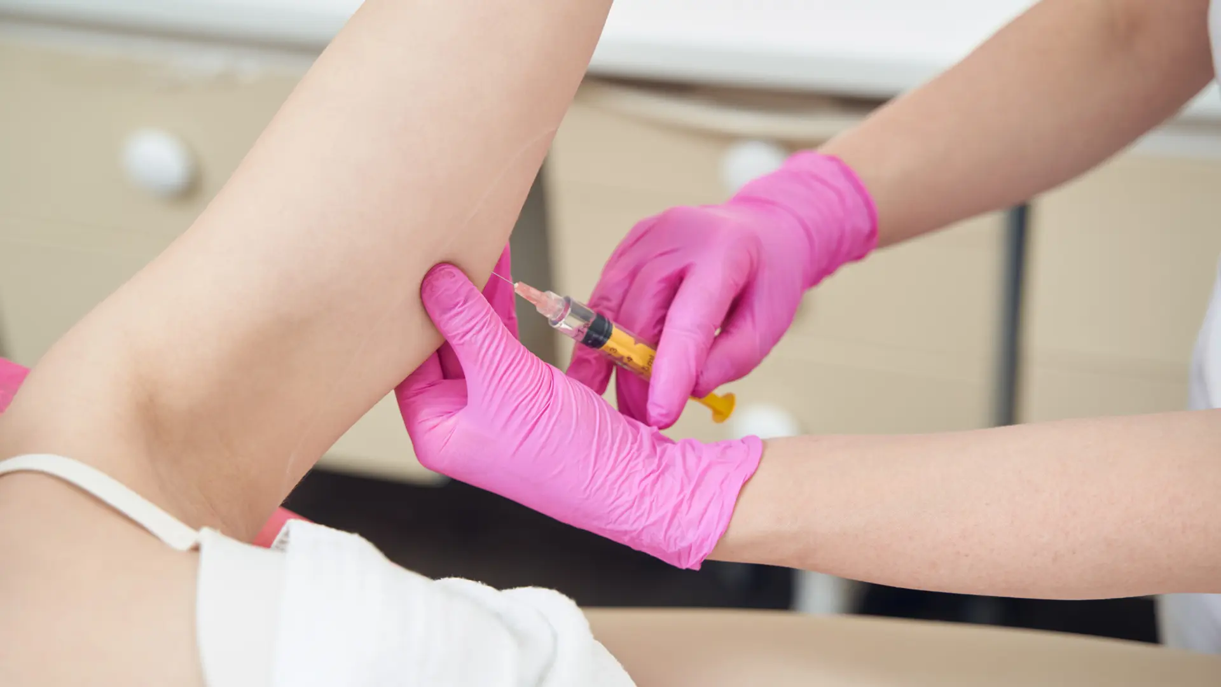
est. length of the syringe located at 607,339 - 120 millimetres
